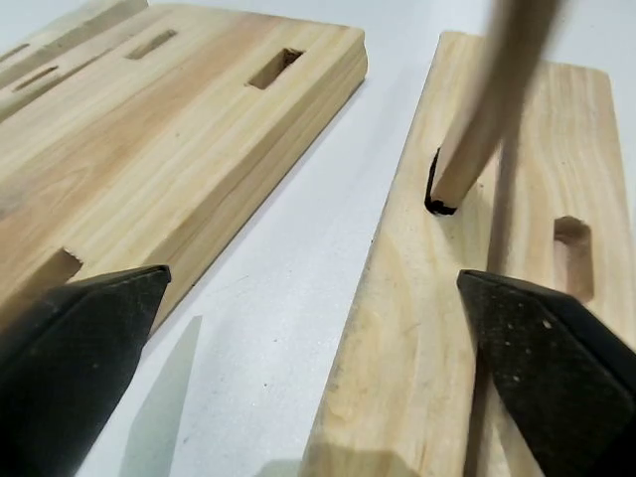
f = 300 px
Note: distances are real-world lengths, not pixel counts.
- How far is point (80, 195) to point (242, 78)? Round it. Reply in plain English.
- Measured in 3D, the distance from point (80, 195) to point (242, 78) is 4 in.
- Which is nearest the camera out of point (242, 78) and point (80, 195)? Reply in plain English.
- Of the two, point (242, 78) and point (80, 195), the one nearest the camera is point (80, 195).
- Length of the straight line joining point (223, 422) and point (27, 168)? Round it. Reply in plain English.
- The Euclidean distance from point (223, 422) to point (27, 168) measures 5 in.
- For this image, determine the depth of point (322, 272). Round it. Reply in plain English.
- The estimated depth of point (322, 272) from the camera is 5 in.
